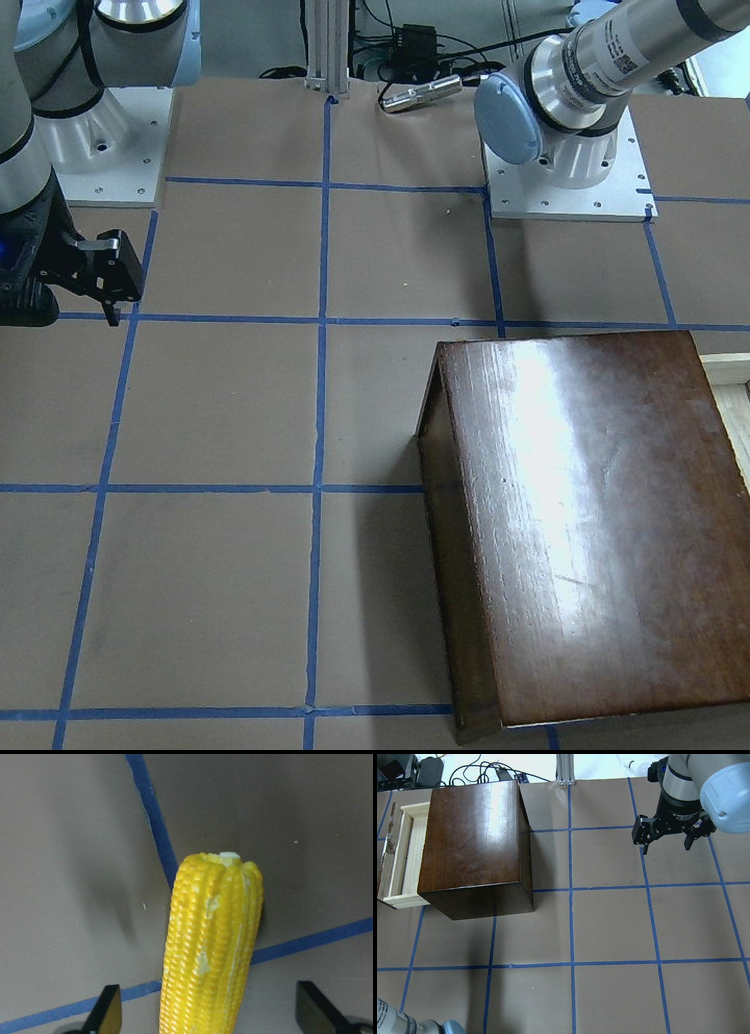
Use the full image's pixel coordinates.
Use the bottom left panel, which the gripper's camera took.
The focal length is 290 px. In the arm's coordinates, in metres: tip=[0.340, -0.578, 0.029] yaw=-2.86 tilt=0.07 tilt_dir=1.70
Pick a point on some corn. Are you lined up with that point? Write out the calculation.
Corn: at (210, 948)
Where the gripper would land: (206, 989)
Gap right in the image ≈ 0.002 m
Gap up in the image ≈ 0.028 m
Image right, in the arm's axes = (cos(yaw), sin(yaw)) = (cos(-2.86), sin(-2.86)) = (-0.961, -0.278)
Image up, in the arm's axes = (-sin(yaw), cos(yaw)) = (0.278, -0.961)
Move = gap right * image right + gap up * image up = 0.002 * (-0.961, -0.278) + 0.028 * (0.278, -0.961) = (0.006, -0.027) m
Goal = tip + move = (0.340, -0.578) + (0.006, -0.027) = (0.346, -0.605) m
Length of the move = sqrt(0.006^2 + (-0.027)^2) = 0.028 m
Lined up (within 0.02 m)? 0.028 >= 0.02, so no
